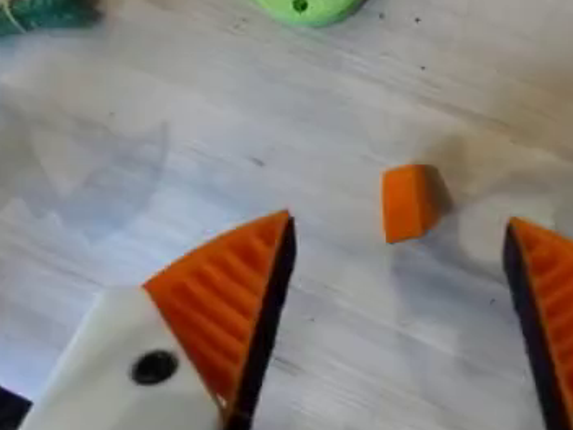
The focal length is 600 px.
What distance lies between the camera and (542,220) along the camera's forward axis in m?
0.36

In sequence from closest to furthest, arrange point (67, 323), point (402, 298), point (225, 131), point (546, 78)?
point (546, 78), point (402, 298), point (225, 131), point (67, 323)

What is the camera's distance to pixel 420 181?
0.34 m

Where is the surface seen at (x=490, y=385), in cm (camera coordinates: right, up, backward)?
(13.3, -11.2, -37.3)

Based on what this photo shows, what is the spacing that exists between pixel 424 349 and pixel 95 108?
0.954 feet

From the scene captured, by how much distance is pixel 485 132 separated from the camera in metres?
0.37

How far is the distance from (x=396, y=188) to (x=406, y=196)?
12mm

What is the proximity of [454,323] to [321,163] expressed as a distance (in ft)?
0.46

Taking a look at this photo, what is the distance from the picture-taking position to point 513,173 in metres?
0.36

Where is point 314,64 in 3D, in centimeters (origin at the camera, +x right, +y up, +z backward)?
(2.0, 10.1, -40.5)

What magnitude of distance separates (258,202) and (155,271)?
9.3cm

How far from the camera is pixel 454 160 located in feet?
1.23

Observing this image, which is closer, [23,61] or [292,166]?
[292,166]

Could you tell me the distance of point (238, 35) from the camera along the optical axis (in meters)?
0.42

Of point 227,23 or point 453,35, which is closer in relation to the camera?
point 453,35

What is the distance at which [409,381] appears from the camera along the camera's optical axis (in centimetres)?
39.1

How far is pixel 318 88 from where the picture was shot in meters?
0.41
